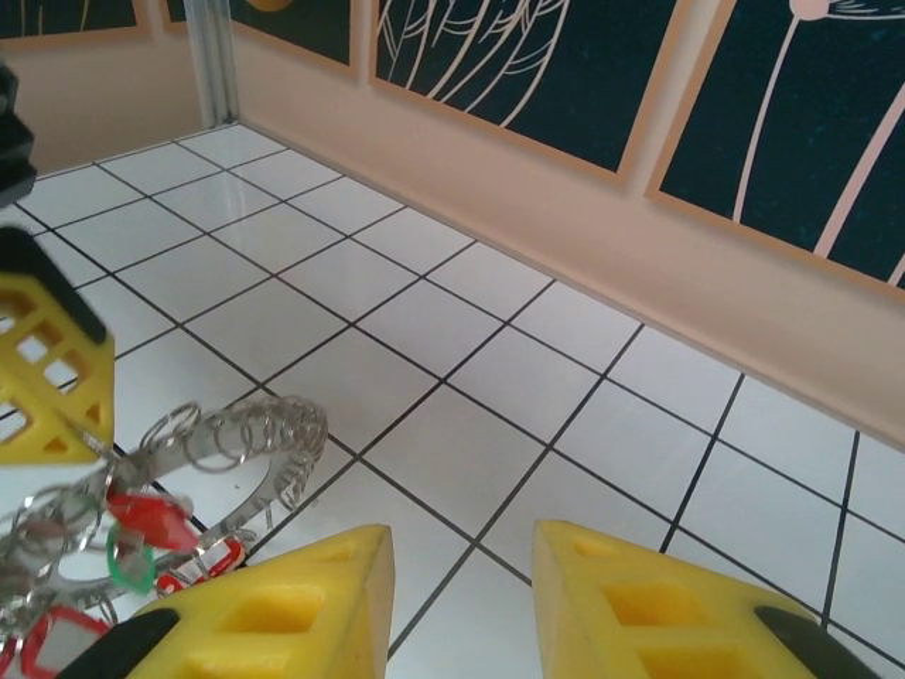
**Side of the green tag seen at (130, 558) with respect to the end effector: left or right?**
Left.

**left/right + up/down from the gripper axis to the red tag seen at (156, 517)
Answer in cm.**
10.8 cm left; 7.1 cm down.

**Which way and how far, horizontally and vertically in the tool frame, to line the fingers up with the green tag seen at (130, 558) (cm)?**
11.6 cm left; 8.3 cm down.

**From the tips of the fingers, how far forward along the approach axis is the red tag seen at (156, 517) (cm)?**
Around 8.2 cm.

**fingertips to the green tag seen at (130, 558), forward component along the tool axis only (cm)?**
Around 7.4 cm.

